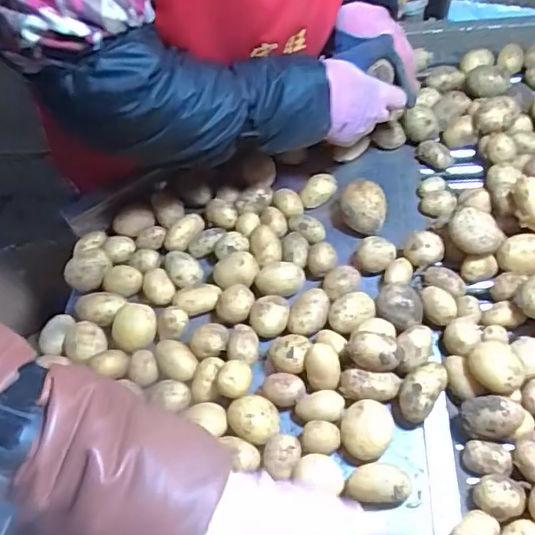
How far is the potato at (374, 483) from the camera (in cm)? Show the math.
Opposite edges: (346, 481), (411, 488)
True span ≈ 5.9 cm
Apparent span = √((411 − 346)² + (488 − 481)²) = 65 px
Focal length ≈ 540 px
Distance = focal length × true span / apparent span = 540 × 5.9 / 65 = 49.0 cm
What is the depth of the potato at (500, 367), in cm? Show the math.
Opposite edges: (478, 343), (513, 391)
True span ≈ 5.7 cm
Apparent span = √((513 − 478)² + (391 − 343)²) = 59 px
Distance = focal length × true span / apparent span = 540 × 5.7 / 59 = 52.2 cm
